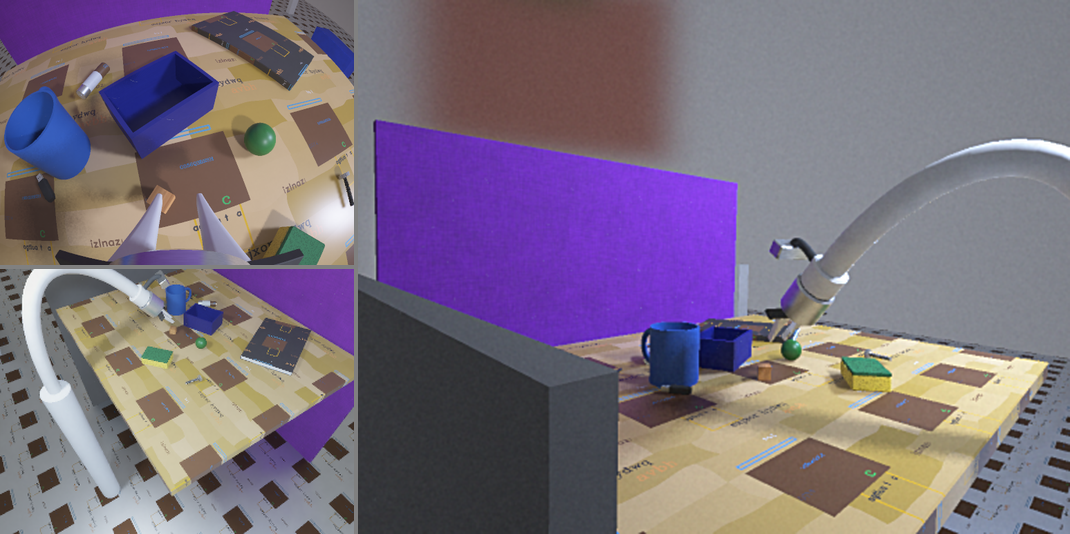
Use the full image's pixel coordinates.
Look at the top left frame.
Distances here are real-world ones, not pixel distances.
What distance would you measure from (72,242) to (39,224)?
0.058 m

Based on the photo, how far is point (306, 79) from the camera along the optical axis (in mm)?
283

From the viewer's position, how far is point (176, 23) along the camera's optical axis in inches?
14.72

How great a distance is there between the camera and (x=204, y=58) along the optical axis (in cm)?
30.2

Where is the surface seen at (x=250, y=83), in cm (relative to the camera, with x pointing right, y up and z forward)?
(12.0, 8.0, 27.0)

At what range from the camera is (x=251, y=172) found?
199mm

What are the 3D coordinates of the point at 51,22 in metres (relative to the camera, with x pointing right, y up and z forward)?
(-0.368, 0.323, 0.363)

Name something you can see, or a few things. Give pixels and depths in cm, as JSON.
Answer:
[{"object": "bin", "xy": [158, 96], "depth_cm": 25.4}, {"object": "mug", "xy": [56, 141], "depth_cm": 14.8}, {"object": "battery", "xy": [92, 80], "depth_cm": 25.8}, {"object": "plug", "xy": [46, 188], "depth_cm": 17.9}, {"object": "book", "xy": [257, 46], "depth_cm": 30.5}, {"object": "bolt", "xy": [348, 188], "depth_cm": 16.5}]

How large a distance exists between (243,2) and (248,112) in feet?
1.612

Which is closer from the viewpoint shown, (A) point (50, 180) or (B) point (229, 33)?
(A) point (50, 180)

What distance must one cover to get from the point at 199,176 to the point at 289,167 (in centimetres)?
12.1

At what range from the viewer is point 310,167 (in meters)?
0.197

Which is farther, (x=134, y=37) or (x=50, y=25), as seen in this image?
(x=50, y=25)

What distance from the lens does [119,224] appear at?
17.3 centimetres

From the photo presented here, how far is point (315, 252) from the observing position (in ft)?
0.390

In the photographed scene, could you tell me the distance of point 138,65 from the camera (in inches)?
11.63

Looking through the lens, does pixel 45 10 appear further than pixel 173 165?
Yes

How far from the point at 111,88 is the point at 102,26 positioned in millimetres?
390
